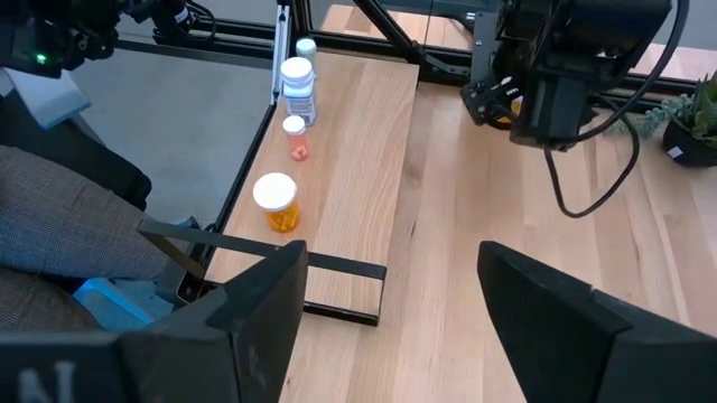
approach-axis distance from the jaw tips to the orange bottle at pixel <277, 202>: 25 centimetres
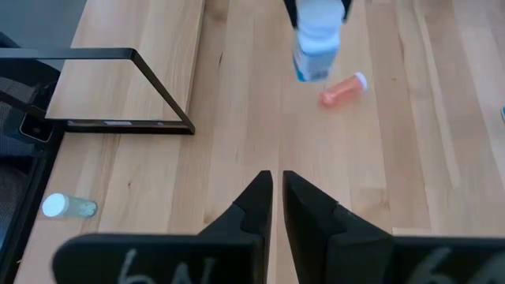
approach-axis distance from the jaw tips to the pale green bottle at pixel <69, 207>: 15 centimetres
